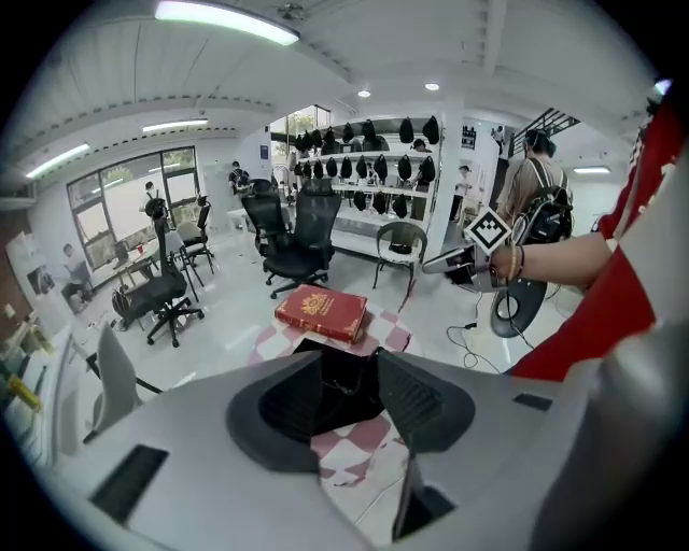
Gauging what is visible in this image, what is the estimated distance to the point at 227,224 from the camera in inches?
150.36

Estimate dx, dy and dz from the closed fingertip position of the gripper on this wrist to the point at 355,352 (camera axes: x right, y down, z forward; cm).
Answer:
(1.4, 17.0, 31.9)

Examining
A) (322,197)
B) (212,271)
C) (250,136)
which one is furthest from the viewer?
(250,136)

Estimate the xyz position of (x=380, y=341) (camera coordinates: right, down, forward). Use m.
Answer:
(0.098, 0.207, 0.463)

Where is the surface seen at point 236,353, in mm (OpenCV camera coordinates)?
(-868, 624, 1039)

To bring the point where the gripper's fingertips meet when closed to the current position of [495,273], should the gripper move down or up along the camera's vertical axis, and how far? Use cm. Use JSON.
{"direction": "up", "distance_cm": 5.2}

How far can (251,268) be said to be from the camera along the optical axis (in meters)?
2.146

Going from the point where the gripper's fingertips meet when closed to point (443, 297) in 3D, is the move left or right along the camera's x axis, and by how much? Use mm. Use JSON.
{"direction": "right", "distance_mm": 1078}

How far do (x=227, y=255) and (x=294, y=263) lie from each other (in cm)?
210.0

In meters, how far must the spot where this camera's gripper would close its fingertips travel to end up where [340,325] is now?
0.363

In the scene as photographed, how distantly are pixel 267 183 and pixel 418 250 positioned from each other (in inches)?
64.40

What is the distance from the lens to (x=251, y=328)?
1.262 m

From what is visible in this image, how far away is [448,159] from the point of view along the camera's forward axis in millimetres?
1577

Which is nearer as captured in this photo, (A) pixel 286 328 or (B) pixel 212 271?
(A) pixel 286 328

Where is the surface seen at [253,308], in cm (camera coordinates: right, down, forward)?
(-94.6, 35.1, 147.2)

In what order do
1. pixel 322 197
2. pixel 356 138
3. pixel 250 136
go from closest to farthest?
pixel 322 197, pixel 356 138, pixel 250 136

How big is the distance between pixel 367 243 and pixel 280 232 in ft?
4.518

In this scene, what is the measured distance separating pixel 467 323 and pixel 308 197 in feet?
6.635

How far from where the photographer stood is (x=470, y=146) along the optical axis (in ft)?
15.440

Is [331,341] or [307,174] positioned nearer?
[331,341]

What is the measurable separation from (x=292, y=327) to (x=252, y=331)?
102.7cm

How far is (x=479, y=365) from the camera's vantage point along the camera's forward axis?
987 millimetres

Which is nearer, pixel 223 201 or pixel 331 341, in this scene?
pixel 331 341

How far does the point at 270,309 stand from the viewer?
1475mm

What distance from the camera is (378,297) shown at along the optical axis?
1704mm

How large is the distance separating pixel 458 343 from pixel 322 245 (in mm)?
1403

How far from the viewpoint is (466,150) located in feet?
15.643
